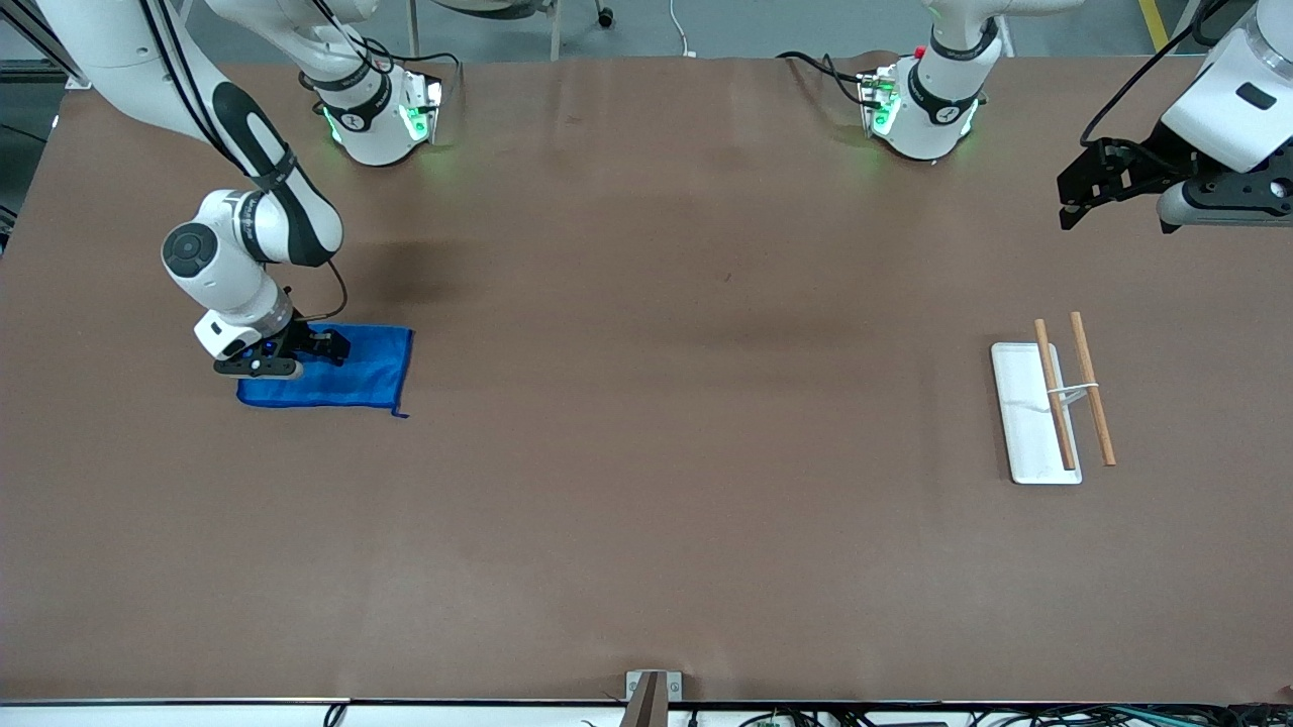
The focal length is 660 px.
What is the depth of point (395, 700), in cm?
96.6
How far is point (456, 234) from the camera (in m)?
1.25
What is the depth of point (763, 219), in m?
1.25
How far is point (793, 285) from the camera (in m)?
1.20
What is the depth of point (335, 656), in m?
0.99
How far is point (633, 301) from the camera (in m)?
1.19
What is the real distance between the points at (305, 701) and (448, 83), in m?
1.15
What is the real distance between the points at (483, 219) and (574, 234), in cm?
18.0
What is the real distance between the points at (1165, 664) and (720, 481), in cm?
69.2
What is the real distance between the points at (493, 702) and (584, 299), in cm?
66.4
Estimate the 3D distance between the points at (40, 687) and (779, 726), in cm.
109.7
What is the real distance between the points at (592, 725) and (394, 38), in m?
2.47
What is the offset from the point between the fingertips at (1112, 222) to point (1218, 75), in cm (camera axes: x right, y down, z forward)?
-6.8, -5.6, -19.5
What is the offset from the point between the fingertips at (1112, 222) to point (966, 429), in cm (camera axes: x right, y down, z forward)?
8.6, 24.5, 46.7
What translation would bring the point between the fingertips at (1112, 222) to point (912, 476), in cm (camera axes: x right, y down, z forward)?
-1.4, 31.7, 43.8
